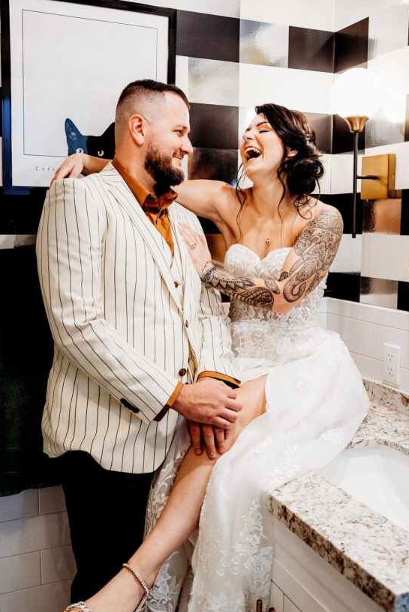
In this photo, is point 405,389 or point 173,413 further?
point 405,389

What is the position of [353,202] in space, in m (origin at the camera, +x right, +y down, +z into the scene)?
(0.51, -0.35, 1.91)

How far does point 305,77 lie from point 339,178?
0.39 meters

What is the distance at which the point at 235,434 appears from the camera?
1478 millimetres

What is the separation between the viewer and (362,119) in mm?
1871

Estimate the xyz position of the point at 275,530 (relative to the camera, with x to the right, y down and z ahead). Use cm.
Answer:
(17, 53, 133)

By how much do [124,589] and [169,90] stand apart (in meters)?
1.33

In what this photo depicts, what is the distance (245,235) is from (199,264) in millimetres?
229

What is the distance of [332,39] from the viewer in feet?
6.88

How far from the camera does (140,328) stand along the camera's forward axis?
1.47m

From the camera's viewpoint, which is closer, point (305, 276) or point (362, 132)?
point (305, 276)

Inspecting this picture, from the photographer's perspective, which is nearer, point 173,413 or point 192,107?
point 173,413

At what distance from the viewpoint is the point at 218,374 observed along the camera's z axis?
1495 millimetres

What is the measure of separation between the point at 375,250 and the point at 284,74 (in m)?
0.72

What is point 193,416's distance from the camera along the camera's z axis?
1.42 metres

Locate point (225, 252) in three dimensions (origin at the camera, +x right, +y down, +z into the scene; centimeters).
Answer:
(7, -19, 196)

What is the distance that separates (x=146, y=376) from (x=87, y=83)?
96cm

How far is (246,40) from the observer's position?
6.37ft

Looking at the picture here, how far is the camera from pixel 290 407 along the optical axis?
151 cm

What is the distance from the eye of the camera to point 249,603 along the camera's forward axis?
1.38 m

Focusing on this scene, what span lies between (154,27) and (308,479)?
1445mm
